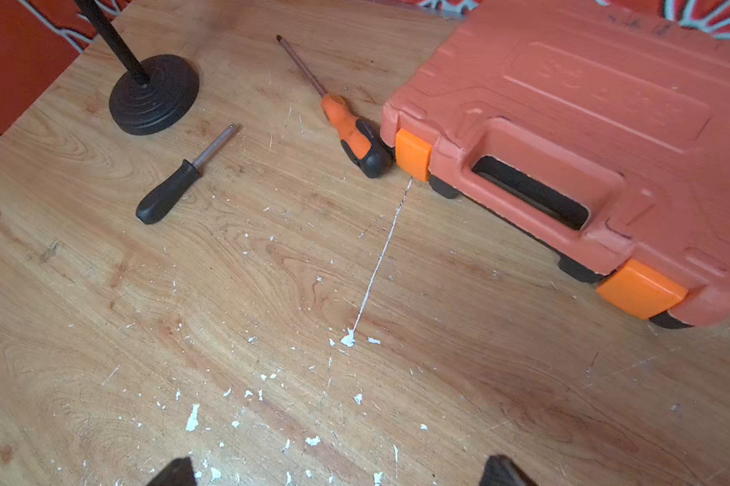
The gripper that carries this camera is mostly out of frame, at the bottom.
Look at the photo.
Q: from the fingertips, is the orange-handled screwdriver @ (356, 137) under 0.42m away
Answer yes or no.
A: Yes.
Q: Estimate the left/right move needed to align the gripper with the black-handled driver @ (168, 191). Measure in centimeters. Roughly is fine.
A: 18cm left.
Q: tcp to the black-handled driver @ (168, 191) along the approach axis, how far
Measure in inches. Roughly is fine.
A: Approximately 12in.
